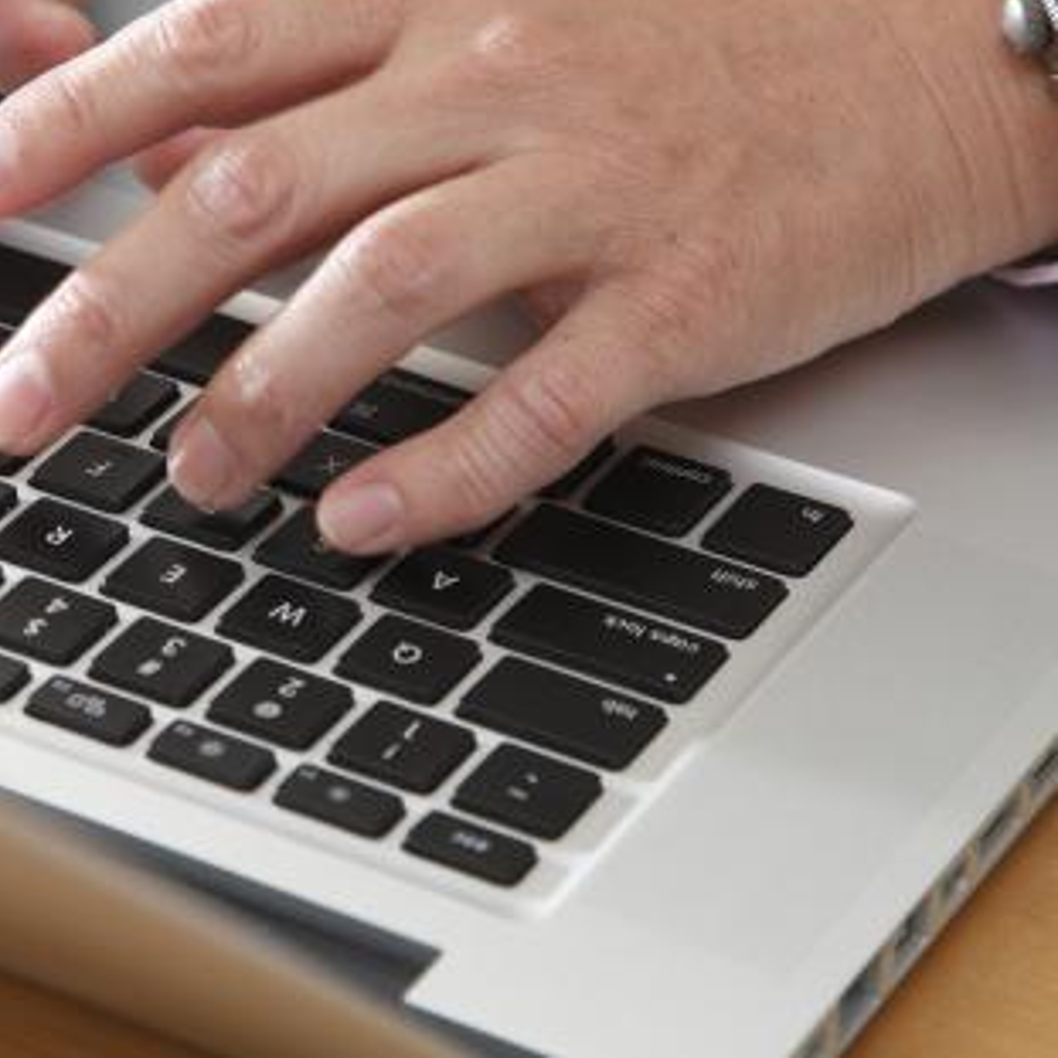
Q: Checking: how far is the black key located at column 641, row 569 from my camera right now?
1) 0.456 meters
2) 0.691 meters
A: 2
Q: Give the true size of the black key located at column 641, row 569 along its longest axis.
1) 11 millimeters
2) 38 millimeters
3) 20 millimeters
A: 2
